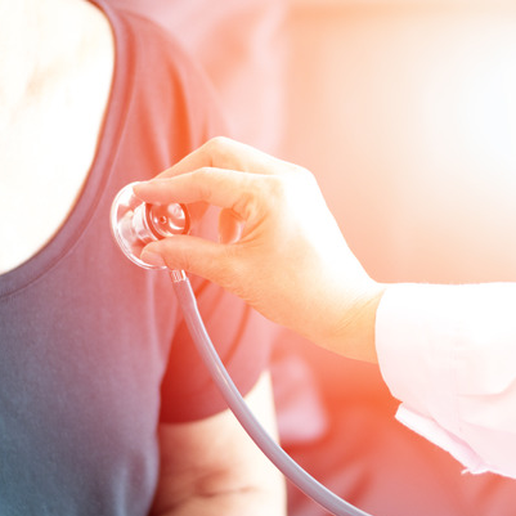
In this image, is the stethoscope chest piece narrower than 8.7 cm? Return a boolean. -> true
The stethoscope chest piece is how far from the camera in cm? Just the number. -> 61.6
